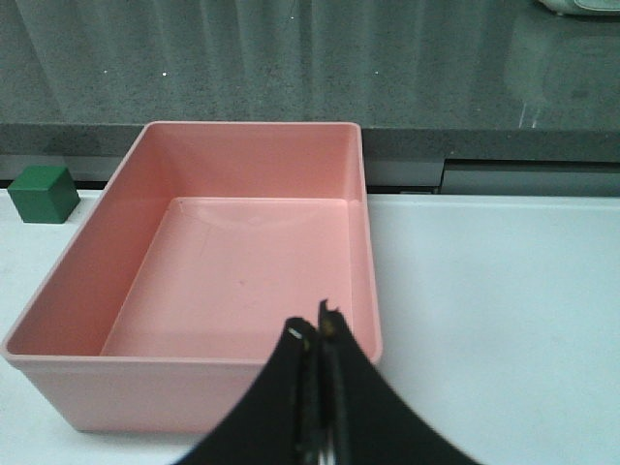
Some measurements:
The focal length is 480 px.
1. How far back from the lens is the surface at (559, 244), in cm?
52.7
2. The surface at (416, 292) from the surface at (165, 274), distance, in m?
0.255
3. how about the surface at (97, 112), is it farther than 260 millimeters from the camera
Yes
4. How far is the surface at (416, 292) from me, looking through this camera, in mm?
475
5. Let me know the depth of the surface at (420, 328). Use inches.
17.3
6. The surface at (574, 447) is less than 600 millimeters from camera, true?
Yes
